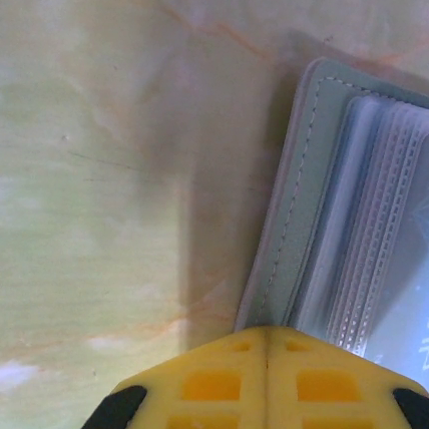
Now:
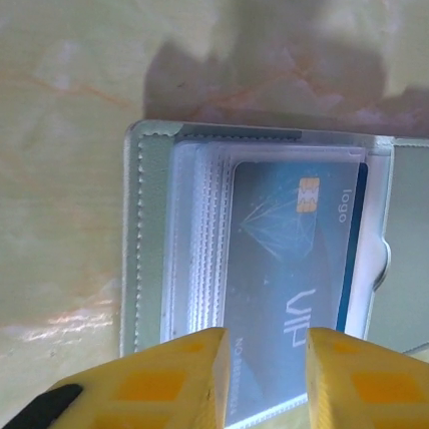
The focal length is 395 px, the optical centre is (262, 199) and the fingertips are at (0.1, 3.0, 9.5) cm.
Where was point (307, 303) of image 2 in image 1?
out of view
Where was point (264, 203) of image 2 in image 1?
out of view
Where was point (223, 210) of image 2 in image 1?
[398, 192]
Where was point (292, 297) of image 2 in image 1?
out of view
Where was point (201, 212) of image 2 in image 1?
[373, 191]
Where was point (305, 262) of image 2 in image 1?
out of view
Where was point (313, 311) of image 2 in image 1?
out of view
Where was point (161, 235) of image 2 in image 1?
[314, 212]
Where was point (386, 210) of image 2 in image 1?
out of view
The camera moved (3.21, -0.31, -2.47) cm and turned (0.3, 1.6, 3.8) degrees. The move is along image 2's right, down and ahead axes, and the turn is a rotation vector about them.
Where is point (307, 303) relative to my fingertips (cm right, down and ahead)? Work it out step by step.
In image 1: out of view, so can't triangulate
Estimated depth ≈ 13.4 cm
Right of the camera = (x − centre x) × depth ÷ focal length = (307 − 262) × 13.4 ÷ 395 = 1.5 cm
Down from the camera = (y − centre y) × depth ÷ focal length = (303 − 199) × 13.4 ÷ 395 = 3.5 cm
Offset = (right, down, depth) − fingertips = (1.5, 3.5, 13.4) − (0.1, 3.0, 9.5) = (1.4, 0.5, 3.9) cm
Between the fingers? no
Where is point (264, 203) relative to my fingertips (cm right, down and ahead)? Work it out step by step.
In image 1: out of view, so can't triangulate
Estimated depth ≈ 11.5 cm
Right of the camera = (x − centre x) × depth ÷ focal length = (264 − 262) × 11.5 ÷ 395 = 0.1 cm
Down from the camera = (y − centre y) × depth ÷ focal length = (203 − 199) × 11.5 ÷ 395 = 0.1 cm
Offset = (right, down, depth) − fingertips = (0.1, 0.1, 11.5) − (0.1, 3.0, 9.5) = (0.0, -2.9, 2.0) cm
Between the fingers? no
